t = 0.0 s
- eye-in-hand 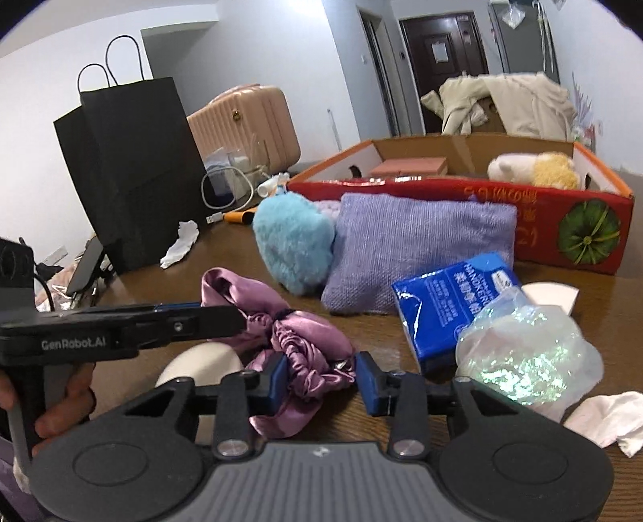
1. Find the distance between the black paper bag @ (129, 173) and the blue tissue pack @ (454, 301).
Approximately 48.6 centimetres.
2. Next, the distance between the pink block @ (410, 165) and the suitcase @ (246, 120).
Approximately 39.3 centimetres.
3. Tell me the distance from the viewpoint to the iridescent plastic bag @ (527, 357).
Approximately 9.2 centimetres.
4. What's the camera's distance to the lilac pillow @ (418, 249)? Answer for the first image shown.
Approximately 18.7 centimetres.
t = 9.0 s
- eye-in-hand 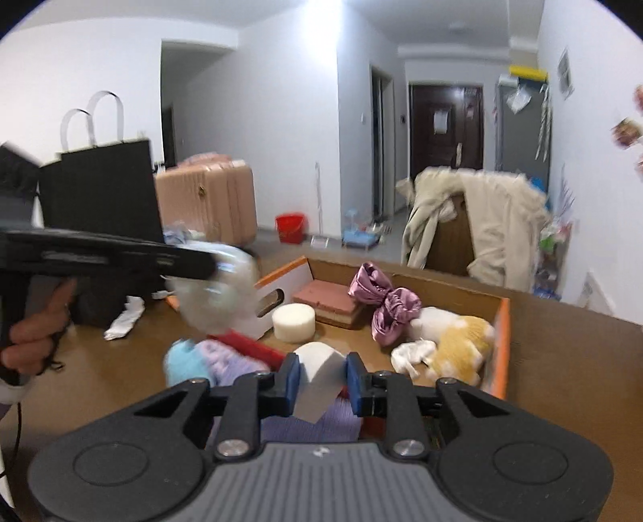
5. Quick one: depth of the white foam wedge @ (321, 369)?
Approximately 13.4 centimetres.
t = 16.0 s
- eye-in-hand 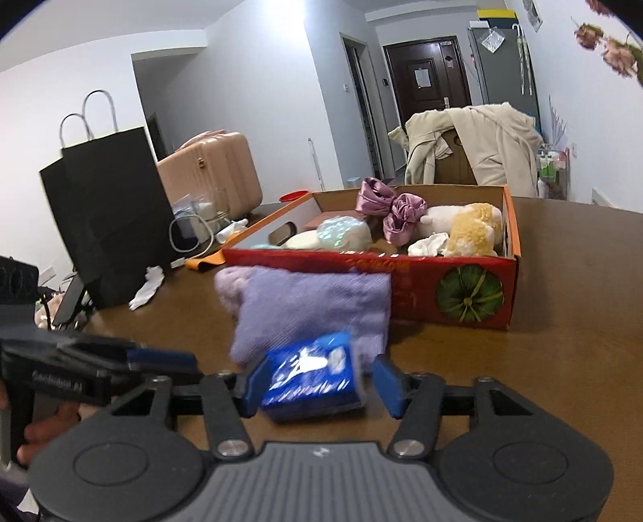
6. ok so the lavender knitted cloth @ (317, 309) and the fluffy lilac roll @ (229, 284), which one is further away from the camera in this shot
The fluffy lilac roll.
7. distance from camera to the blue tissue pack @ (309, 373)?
Approximately 20.4 centimetres.
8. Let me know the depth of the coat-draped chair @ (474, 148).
Approximately 88.6 centimetres.
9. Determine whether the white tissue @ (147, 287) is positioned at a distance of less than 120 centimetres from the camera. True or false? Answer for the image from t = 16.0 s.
True.
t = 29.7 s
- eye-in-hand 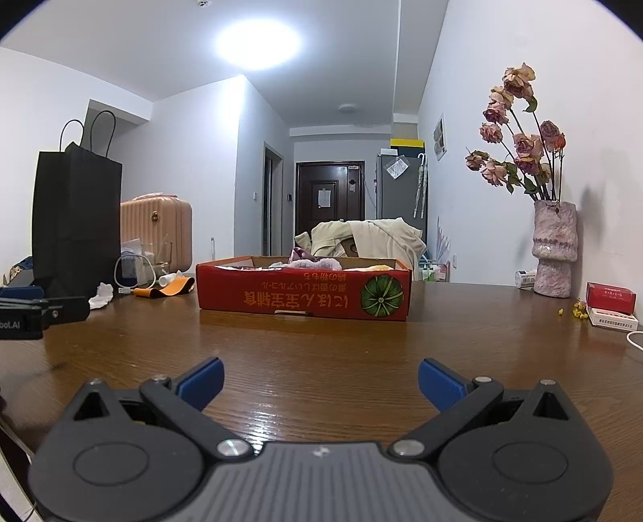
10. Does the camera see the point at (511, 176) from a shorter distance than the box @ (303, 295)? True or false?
False.
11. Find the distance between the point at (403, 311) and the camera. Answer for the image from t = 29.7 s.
Approximately 40.7 centimetres.
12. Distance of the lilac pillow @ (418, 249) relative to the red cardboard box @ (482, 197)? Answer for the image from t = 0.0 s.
Approximately 7.4 centimetres.
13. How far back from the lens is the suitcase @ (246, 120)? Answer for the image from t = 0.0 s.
Approximately 56.5 centimetres.
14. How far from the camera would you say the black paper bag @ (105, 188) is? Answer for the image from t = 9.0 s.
Approximately 42.4 centimetres.
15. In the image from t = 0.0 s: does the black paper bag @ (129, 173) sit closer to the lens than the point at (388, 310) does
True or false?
False.
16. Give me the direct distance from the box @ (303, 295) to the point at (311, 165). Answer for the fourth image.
Approximately 493.4 centimetres.
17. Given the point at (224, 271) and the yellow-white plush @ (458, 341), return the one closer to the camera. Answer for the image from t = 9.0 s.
The point at (224, 271).
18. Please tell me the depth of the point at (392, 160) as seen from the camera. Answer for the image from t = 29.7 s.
Approximately 300.1 centimetres.
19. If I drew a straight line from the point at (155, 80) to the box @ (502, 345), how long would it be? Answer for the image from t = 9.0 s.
Approximately 331.0 centimetres.
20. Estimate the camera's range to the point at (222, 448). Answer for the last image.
Approximately 5.5 centimetres.
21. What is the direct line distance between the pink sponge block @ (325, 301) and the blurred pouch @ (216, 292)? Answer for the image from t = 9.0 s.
Approximately 28.1 centimetres.
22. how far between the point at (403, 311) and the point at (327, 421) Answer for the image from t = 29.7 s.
Approximately 25.7 centimetres.
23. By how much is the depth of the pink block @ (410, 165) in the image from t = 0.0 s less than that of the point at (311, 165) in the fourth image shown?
446.5 centimetres.
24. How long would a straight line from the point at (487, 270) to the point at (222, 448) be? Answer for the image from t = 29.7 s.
Approximately 150.3 centimetres.
